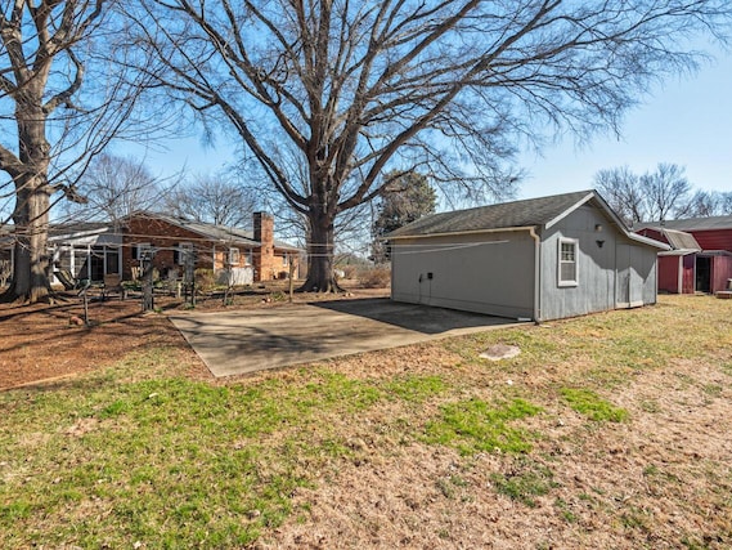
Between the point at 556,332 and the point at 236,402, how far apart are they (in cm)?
675

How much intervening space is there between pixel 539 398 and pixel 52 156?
5.36 metres

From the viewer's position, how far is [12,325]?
7.58 metres

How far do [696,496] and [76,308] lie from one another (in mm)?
12656

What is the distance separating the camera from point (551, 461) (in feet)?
9.72

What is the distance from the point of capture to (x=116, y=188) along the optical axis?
4.29 m

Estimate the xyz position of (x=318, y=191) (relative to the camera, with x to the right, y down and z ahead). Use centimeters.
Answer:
(-206, -358, 1550)

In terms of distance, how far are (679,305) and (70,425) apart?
16.4 meters

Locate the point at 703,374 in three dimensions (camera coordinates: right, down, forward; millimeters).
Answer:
(4766, 1405, 5229)

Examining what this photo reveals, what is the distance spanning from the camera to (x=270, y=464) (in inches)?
110

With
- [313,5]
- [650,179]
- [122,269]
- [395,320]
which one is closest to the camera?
[395,320]

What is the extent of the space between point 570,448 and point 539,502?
0.94 metres

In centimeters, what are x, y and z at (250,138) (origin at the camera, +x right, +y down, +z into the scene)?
(-489, -573, 1515)

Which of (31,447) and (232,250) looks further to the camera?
(232,250)

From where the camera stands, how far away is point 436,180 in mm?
16698

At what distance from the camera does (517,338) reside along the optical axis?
7.21 m

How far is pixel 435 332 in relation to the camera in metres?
7.72

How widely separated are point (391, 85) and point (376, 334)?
9.11 metres

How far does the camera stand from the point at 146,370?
5.01 meters

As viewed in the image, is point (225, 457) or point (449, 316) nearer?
point (225, 457)

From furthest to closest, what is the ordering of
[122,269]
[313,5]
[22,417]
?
1. [122,269]
2. [313,5]
3. [22,417]

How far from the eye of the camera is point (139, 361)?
17.8ft

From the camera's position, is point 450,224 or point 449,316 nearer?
point 449,316
